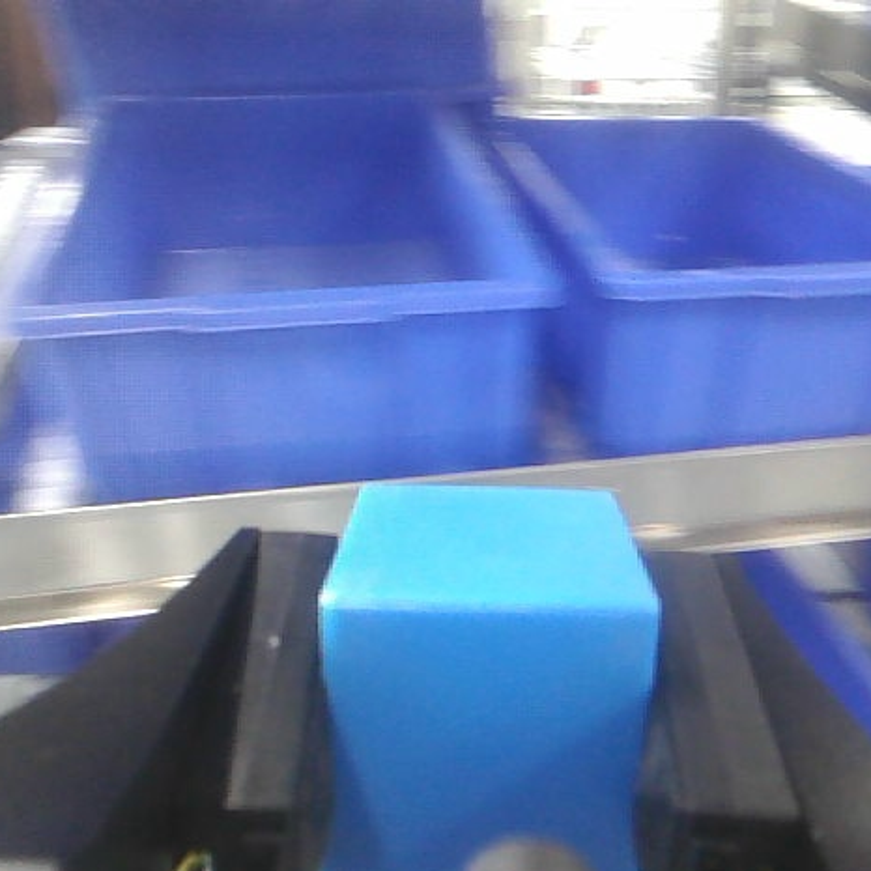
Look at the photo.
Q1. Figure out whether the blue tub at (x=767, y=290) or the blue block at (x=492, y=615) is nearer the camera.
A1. Looks like the blue block.

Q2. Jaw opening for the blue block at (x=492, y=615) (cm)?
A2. I'd say 3.4 centimetres.

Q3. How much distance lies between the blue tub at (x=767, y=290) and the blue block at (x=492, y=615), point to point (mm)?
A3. About 631 millimetres apart.

